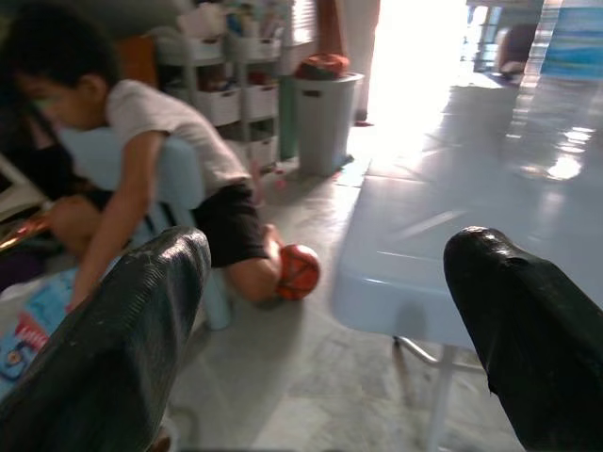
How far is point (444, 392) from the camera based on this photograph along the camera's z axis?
77.9cm

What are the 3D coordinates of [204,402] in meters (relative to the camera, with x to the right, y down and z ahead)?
(-0.248, 0.444, 0.961)

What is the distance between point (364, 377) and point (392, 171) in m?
0.81

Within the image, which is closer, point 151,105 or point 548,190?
point 548,190

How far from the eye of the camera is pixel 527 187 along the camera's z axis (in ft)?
1.07

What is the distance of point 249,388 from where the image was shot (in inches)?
39.20

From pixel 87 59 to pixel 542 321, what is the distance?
1000 mm

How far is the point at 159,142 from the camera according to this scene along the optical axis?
2.705 feet

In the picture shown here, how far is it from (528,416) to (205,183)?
99.8cm

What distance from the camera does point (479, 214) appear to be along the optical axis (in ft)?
0.94

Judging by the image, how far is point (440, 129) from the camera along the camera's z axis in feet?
1.63

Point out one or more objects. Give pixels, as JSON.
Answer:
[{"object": "crouching person", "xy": [142, 180]}]

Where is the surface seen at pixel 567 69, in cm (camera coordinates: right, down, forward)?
(20.8, -12.3, 30.4)

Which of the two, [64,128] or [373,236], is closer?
[373,236]

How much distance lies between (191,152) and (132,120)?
5.68 inches

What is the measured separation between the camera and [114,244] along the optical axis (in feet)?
2.45

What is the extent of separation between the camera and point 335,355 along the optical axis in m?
1.09
